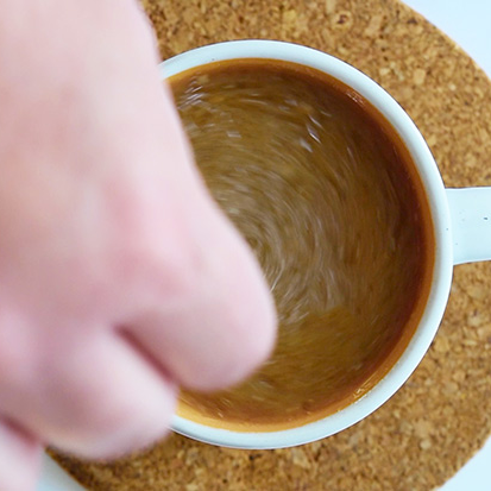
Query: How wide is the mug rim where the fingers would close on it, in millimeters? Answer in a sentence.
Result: Edge to edge, the mug rim spans 84 mm.
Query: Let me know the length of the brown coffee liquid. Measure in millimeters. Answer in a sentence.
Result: The longest side of the brown coffee liquid is approximately 87 mm.
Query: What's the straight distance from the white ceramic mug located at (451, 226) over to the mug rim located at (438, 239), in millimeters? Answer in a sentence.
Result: The mug rim located at (438, 239) lies at a distance from the white ceramic mug located at (451, 226) of about 4 mm.
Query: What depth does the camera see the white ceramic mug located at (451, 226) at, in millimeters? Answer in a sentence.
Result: Looking through the camera, the white ceramic mug located at (451, 226) is about 264 mm away.
